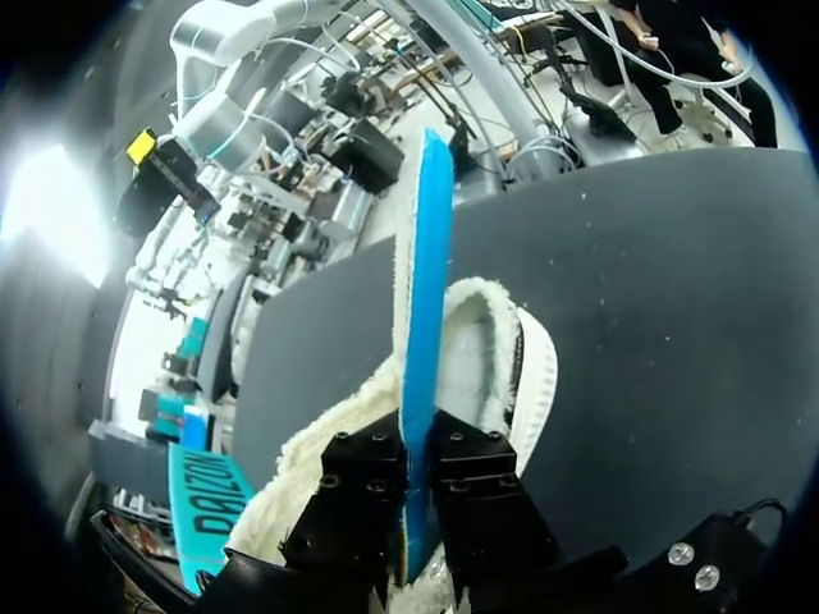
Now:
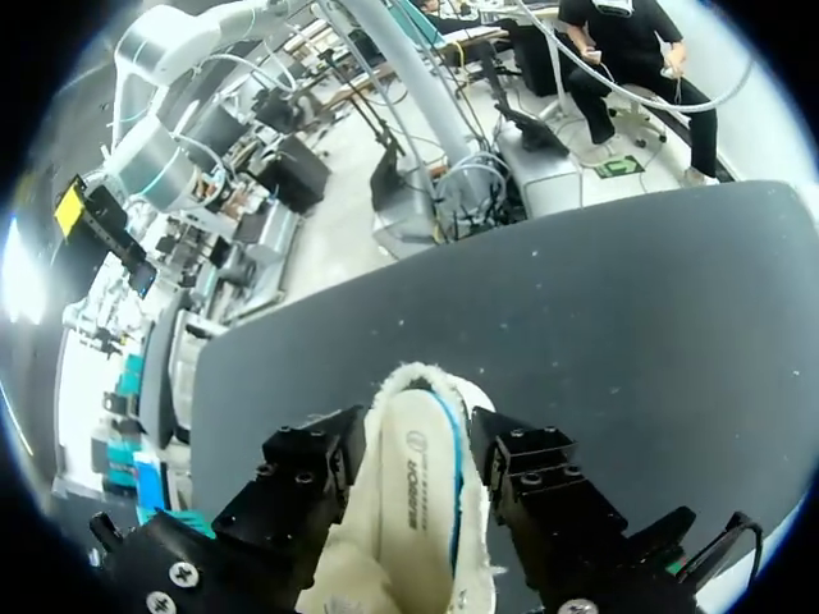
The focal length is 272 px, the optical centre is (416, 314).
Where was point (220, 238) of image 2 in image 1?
[293, 214]
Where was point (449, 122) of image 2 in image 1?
[516, 104]
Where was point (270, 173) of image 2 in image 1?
[343, 154]
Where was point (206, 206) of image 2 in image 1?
[280, 183]
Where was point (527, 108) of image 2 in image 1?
[594, 95]
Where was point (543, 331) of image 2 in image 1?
[593, 269]
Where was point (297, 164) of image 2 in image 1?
[370, 146]
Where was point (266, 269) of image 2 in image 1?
[339, 245]
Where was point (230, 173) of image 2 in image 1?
[303, 154]
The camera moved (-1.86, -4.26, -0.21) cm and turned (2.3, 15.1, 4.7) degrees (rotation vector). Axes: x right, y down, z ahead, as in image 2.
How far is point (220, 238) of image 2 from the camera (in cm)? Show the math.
In image 1: (293, 214)
Lens distortion: too large to triangulate
Depth by eye: about 173.5 cm
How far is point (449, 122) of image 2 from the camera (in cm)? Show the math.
In image 1: (516, 104)
Lens distortion: too large to triangulate
Depth by eye: about 69.9 cm
